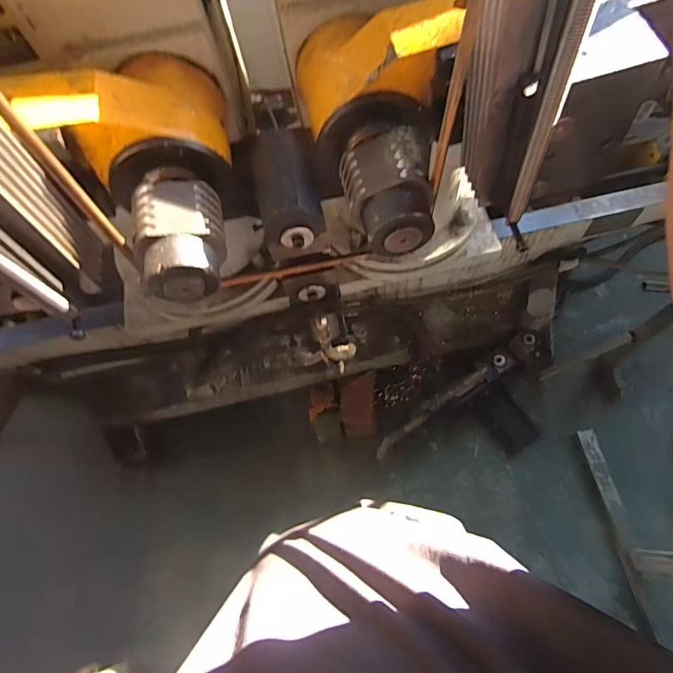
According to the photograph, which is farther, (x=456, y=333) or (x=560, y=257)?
(x=456, y=333)

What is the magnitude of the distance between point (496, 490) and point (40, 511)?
150.8 cm

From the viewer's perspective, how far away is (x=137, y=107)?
44.7 cm

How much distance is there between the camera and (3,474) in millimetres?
1550

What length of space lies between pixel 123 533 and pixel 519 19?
185.4 centimetres

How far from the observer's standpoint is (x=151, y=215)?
1.489 ft

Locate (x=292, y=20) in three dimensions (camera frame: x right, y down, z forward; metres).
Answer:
(-0.047, -0.353, 0.511)

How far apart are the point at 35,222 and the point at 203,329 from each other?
0.80 meters

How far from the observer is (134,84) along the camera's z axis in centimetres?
46.3

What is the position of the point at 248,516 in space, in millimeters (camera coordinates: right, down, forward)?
(-325, 685, 1759)

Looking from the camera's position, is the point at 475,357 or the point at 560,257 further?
the point at 475,357

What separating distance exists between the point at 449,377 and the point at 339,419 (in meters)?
0.39

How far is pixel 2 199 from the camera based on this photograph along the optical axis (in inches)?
14.89

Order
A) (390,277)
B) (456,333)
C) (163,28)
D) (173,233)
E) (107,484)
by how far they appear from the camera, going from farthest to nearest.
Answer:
(107,484) > (456,333) > (390,277) > (163,28) > (173,233)

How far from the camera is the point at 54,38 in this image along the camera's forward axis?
0.50 meters

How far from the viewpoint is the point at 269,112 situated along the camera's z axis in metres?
1.31

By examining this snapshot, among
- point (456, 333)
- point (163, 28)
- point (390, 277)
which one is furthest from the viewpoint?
point (456, 333)

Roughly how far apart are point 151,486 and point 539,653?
166.7 cm

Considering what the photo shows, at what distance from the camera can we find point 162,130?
452 millimetres

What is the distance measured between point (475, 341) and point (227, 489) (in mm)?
1070

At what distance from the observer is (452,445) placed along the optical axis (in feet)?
4.89

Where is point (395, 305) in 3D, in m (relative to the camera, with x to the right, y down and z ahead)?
(0.179, -0.091, 1.337)
